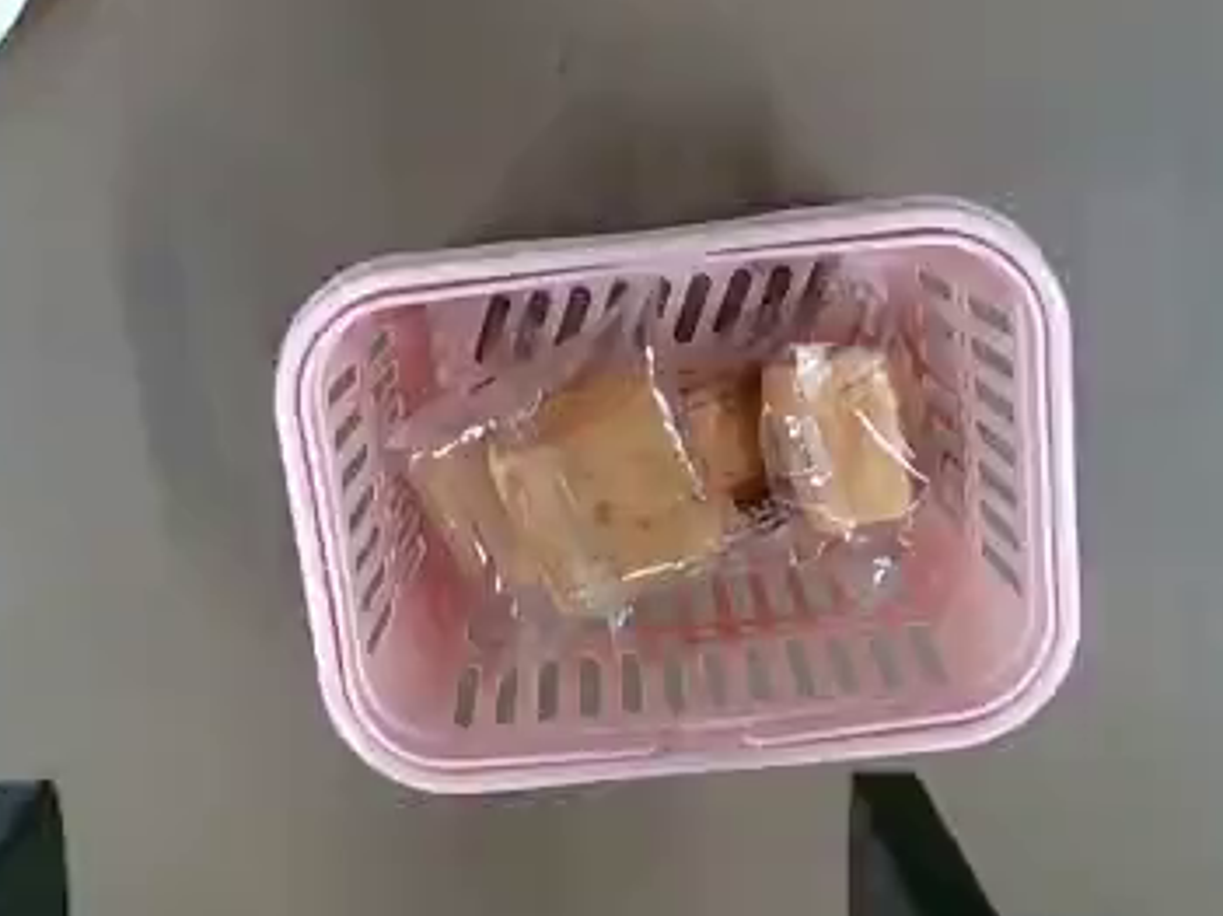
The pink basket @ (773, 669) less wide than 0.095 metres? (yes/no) no
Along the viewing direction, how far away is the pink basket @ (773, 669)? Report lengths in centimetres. 49.4 centimetres
